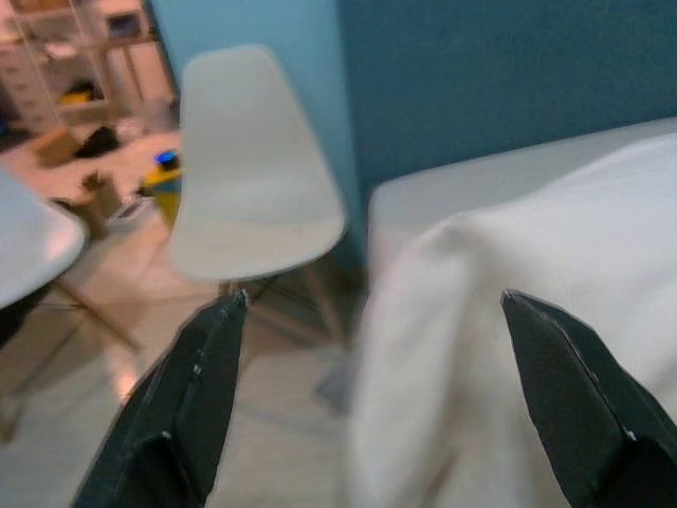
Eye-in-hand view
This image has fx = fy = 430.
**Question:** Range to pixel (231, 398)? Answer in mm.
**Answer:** about 96mm

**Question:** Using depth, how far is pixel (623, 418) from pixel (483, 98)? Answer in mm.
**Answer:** about 971mm

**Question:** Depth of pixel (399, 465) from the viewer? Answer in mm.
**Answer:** about 147mm

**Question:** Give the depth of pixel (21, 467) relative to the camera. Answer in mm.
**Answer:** about 944mm

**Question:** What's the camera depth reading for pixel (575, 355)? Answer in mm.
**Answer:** about 81mm

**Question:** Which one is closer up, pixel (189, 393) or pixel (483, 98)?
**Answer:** pixel (189, 393)

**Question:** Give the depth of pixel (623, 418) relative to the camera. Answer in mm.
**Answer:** about 69mm

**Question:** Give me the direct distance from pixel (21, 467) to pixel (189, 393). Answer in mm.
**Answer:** about 1189mm

